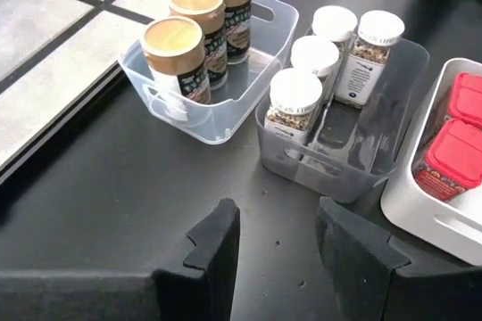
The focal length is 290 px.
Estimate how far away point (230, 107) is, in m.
0.307
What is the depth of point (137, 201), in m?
0.316
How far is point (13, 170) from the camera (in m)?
0.310
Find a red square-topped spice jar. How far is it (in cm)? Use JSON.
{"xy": [452, 166], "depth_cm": 24.1}
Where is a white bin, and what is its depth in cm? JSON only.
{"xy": [477, 226], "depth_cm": 23.3}
